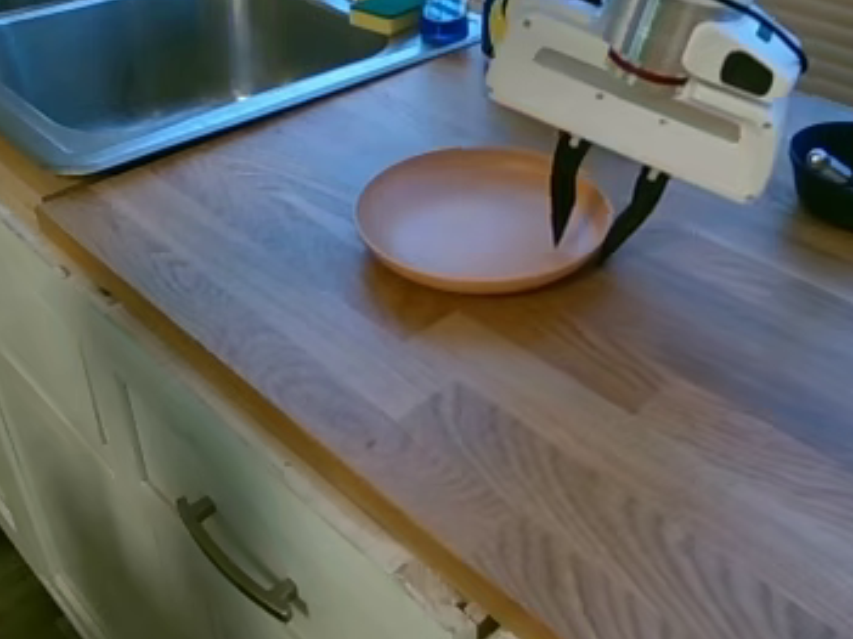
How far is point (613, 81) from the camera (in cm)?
61.4
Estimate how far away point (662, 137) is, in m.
0.616
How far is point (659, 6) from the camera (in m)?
0.548
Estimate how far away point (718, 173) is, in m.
0.612
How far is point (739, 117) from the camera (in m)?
0.588
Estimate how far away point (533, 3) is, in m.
0.616
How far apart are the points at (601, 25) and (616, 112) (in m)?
0.062
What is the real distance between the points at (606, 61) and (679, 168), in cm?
8.5
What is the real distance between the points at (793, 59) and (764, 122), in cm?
4.1
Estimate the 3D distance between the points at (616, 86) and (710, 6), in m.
0.089
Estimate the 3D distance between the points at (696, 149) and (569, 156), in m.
0.090
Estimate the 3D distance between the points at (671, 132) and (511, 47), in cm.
11.8
